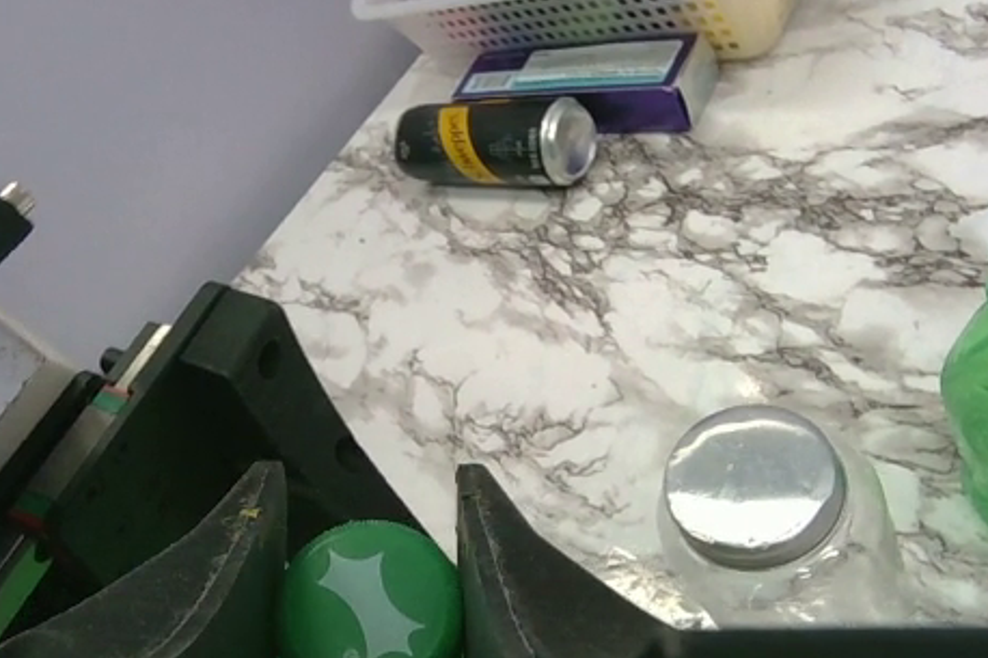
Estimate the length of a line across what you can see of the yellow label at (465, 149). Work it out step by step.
True size ≈ 5.6 cm
Edge pixels: (447, 109), (480, 182)
Apparent size = √((480 - 447)² + (182 - 109)²) = 80 px
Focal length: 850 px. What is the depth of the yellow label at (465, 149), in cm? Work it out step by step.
Distance from the camera = focal length · true size / apparent size = 850 · 5.6 / 80 = 59.5 cm
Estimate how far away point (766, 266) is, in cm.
45.6
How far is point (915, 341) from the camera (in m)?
0.389
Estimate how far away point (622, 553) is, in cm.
41.3
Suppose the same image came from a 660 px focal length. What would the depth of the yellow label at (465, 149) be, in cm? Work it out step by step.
Distance from the camera = focal length · true size / apparent size = 660 · 5.6 / 80 = 46.2 cm
